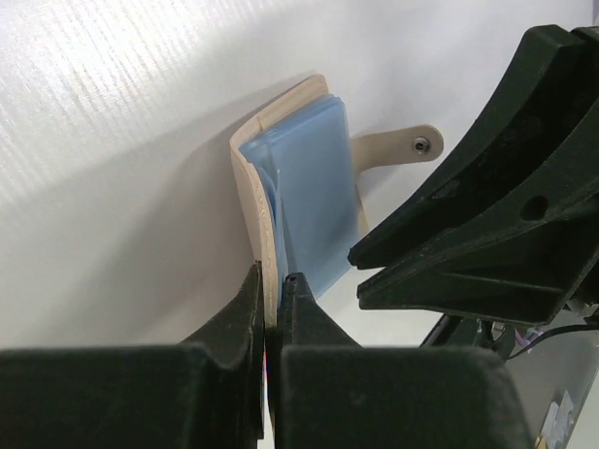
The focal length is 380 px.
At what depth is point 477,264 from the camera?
152mm

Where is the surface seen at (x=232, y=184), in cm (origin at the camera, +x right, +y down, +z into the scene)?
(-3.1, -1.8, 17.7)

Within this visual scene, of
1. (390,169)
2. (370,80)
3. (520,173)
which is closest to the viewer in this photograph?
(520,173)

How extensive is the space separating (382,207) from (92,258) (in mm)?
173

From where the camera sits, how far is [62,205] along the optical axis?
5.27 inches

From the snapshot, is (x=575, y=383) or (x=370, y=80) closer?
(x=370, y=80)

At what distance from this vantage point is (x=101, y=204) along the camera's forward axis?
14.2 cm

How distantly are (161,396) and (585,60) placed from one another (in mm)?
161

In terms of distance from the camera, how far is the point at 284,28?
0.603ft

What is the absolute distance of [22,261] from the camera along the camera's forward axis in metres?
0.128

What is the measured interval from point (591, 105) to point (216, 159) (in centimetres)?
14.3

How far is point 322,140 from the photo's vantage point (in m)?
0.180

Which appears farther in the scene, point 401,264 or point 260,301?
point 401,264

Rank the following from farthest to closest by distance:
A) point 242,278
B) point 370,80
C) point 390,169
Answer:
1. point 390,169
2. point 370,80
3. point 242,278

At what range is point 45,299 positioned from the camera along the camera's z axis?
134mm

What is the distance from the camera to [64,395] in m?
0.030

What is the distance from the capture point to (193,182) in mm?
164

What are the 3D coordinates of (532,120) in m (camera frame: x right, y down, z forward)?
(0.088, -0.039, 0.142)

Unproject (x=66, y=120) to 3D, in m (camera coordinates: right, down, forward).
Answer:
(-0.081, -0.036, 0.131)

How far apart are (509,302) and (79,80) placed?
0.191 metres

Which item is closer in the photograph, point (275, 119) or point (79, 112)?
point (79, 112)

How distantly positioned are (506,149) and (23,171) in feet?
0.575

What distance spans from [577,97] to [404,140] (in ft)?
0.267
